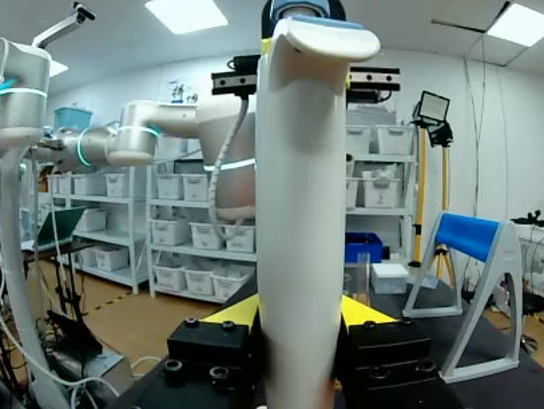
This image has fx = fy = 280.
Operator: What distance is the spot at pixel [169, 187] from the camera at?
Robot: 252.8 centimeters.
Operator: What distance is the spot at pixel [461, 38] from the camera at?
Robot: 192.3 centimeters.
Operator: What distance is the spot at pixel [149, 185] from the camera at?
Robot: 249.8 centimeters.
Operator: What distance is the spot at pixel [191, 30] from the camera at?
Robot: 230.5 centimeters.
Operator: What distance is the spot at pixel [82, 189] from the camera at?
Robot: 274.1 centimeters.
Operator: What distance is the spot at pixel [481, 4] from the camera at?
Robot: 134.0 centimeters.
